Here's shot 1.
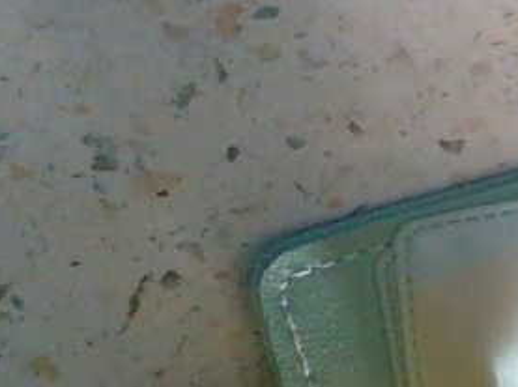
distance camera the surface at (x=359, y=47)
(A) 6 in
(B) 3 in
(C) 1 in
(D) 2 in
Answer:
B
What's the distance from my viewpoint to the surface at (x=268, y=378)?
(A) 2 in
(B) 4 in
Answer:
B
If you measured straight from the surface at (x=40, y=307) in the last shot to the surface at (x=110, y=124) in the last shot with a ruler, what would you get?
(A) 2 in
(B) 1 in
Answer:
B
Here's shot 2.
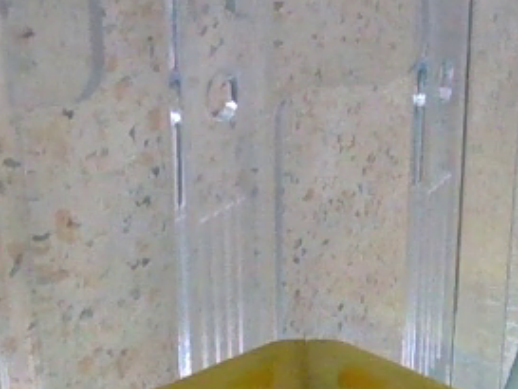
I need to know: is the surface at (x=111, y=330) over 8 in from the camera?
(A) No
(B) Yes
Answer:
A
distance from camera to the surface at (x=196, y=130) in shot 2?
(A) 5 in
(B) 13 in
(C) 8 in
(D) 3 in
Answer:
A
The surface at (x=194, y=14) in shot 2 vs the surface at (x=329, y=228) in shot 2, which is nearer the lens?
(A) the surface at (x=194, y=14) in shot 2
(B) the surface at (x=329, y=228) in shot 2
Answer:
A
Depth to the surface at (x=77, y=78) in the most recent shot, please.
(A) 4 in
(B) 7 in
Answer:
A
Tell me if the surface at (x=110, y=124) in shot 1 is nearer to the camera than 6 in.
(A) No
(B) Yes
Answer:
B
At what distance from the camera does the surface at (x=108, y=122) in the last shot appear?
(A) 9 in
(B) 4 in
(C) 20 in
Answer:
B
